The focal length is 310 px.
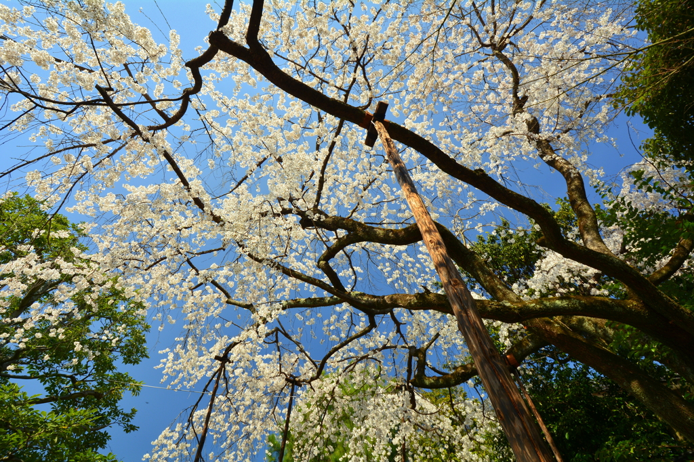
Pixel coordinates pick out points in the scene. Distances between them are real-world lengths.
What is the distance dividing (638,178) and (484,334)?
345 cm

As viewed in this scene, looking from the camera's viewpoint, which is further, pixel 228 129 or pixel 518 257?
pixel 518 257

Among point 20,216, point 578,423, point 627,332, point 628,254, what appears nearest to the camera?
point 627,332

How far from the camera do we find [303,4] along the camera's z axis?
4.36 m

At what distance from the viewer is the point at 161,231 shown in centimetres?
430

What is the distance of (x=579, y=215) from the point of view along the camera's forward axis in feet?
13.5

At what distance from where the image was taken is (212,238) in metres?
4.61

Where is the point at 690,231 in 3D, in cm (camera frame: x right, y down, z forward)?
(288, 0, 262)

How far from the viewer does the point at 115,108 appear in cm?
287

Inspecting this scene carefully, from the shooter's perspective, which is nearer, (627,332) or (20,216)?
(627,332)

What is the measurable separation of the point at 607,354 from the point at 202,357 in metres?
5.50

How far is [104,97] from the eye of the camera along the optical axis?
2.85 meters

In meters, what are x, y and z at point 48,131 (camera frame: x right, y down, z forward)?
(-3.24, -1.08, 3.38)

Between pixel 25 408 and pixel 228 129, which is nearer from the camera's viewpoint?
pixel 228 129

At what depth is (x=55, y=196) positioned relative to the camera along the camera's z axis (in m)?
3.29

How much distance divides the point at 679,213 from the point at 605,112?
205 centimetres

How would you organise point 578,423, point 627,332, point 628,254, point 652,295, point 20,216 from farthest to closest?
1. point 20,216
2. point 578,423
3. point 628,254
4. point 627,332
5. point 652,295

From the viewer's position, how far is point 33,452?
5629mm

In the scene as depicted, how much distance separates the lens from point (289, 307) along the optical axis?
4086 mm

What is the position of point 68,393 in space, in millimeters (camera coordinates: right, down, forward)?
(-7007, 4078, 7832)

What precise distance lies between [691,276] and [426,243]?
3.31 metres

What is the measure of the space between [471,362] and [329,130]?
4.21m

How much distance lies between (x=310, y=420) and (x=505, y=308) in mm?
6380
